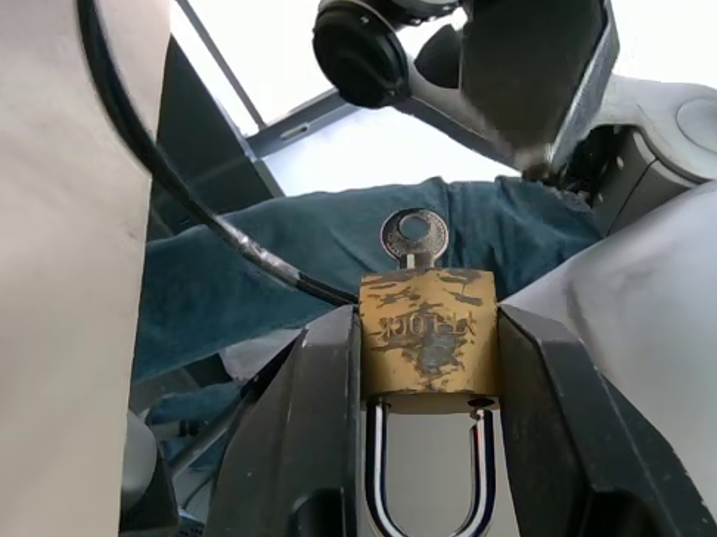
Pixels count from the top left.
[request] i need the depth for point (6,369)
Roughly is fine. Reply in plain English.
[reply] Measured from the camera, point (6,369) is 19 centimeters away.
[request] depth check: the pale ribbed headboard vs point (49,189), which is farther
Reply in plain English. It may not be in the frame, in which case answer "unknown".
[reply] unknown
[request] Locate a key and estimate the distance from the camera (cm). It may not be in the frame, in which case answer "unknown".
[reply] (413,235), 11 centimeters
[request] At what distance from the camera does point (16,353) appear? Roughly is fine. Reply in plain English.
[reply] Point (16,353) has a depth from the camera of 19 centimeters.
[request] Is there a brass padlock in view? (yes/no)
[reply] Yes
